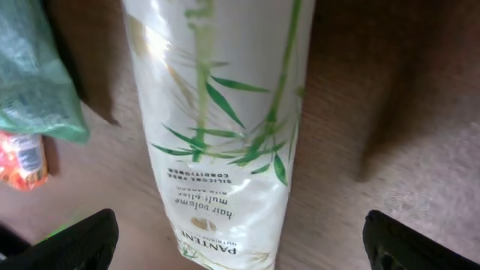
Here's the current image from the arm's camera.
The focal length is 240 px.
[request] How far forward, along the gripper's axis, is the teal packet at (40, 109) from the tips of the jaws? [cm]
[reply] approx. 5 centimetres
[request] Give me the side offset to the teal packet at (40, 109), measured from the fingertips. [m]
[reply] left by 0.11 metres
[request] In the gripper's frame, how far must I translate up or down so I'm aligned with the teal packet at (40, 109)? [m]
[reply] up by 0.03 metres
